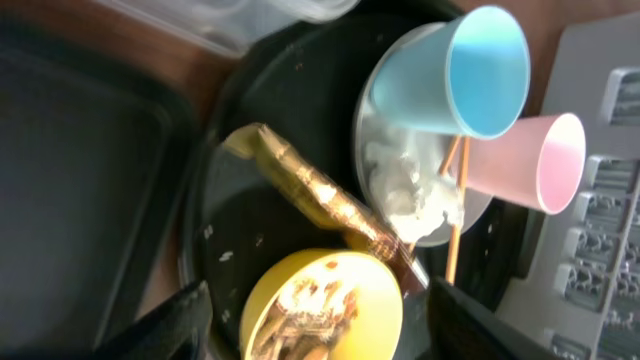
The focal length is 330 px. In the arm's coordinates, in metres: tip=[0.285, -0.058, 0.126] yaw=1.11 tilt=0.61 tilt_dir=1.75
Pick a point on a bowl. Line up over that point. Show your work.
Bowl: pixel (325, 301)
Going straight down, the gripper lands at: (217, 212)
Offset right in the image ≈ 0.074 m
Offset up in the image ≈ -0.072 m
Image right, in the arm's axes = (cos(yaw), sin(yaw)) = (cos(1.11), sin(1.11)) = (0.445, 0.896)
Image up, in the arm's axes = (-sin(yaw), cos(yaw)) = (-0.896, 0.445)
Move = offset right · image right + offset up · image up = 0.074 · (0.445, 0.896) + (-0.072) · (-0.896, 0.445) = (0.097, 0.034) m
Goal = tip + move = (0.285, -0.058) + (0.097, 0.034) = (0.382, -0.024) m
Distance to move = √(0.097² + 0.034²) = 0.103 m
Already lined up (within 0.02 m)? 0.103 ≥ 0.02, so no
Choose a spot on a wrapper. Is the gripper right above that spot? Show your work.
Wrapper: pixel (320, 195)
Going straight down, the gripper lands at: (217, 212)
Offset right in the image ≈ 0.052 m
Offset up in the image ≈ 0.014 m
Image right, in the arm's axes = (cos(yaw), sin(yaw)) = (cos(1.11), sin(1.11)) = (0.445, 0.896)
Image up, in the arm's axes = (-sin(yaw), cos(yaw)) = (-0.896, 0.445)
Move = offset right · image right + offset up · image up = 0.052 · (0.445, 0.896) + 0.014 · (-0.896, 0.445) = (0.011, 0.053) m
Goal = tip + move = (0.285, -0.058) + (0.011, 0.053) = (0.296, -0.005) m
Distance to move = √(0.011² + 0.053²) = 0.054 m
Lined up (within 0.02 m)? 0.054 ≥ 0.02, so no
